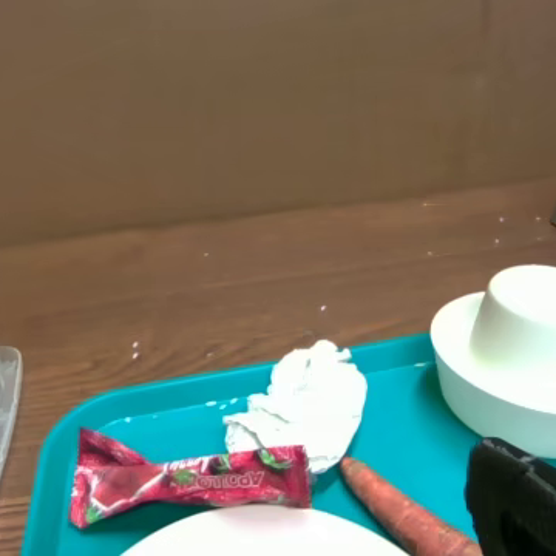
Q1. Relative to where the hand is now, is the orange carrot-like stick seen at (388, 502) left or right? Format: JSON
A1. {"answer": "right"}

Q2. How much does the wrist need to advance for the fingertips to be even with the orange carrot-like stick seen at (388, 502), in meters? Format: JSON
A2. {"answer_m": 0.108}

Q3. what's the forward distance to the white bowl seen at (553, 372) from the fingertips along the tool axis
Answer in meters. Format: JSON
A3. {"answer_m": 0.142}

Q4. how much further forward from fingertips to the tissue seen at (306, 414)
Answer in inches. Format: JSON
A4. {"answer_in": 6.0}

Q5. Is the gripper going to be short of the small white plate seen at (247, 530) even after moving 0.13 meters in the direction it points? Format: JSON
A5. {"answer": false}

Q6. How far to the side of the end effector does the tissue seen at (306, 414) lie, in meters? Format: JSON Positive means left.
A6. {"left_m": -0.044}

